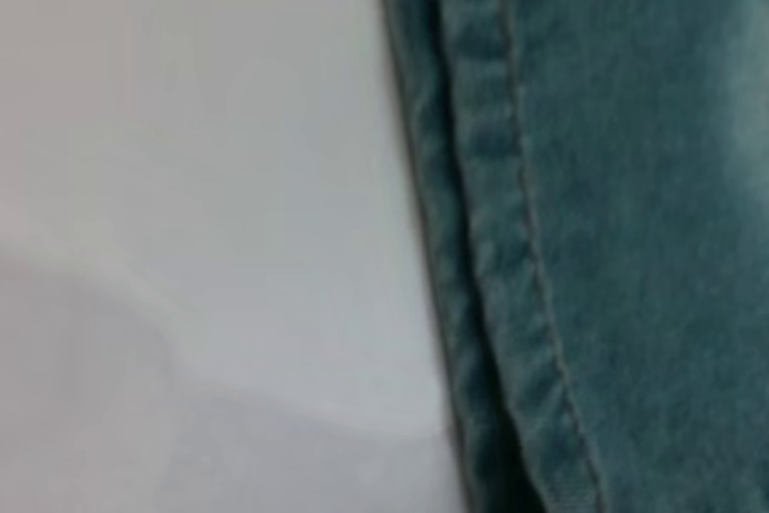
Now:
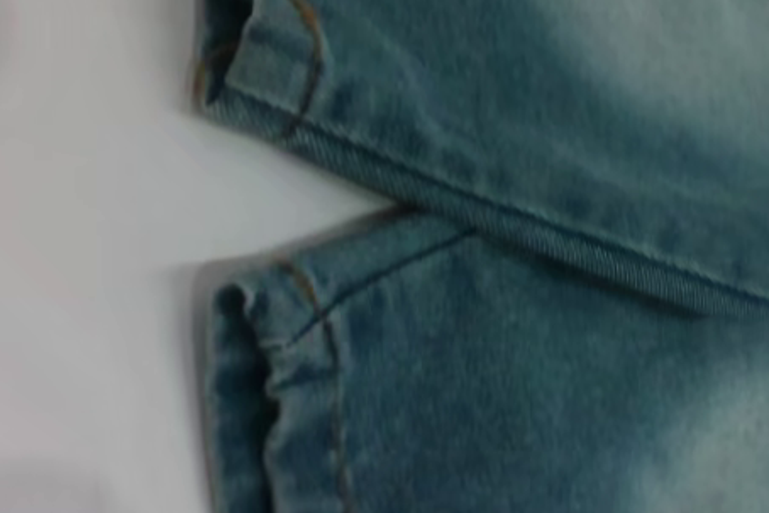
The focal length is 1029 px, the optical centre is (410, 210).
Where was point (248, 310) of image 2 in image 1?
out of view
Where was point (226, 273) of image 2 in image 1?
out of view
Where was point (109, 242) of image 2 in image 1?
out of view
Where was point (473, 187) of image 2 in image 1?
out of view
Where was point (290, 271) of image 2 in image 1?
out of view
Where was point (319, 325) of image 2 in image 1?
out of view
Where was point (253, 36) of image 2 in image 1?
out of view
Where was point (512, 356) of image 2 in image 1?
out of view
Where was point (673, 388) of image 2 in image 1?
out of view
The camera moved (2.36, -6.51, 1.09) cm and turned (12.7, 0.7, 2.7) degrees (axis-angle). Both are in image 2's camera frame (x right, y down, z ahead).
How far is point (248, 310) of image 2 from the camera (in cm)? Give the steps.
Same point in image 1: out of view, so can't triangulate
Estimated depth ≈ 18.6 cm
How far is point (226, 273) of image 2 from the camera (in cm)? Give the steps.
Same point in image 1: out of view, so can't triangulate
Estimated depth ≈ 18.8 cm
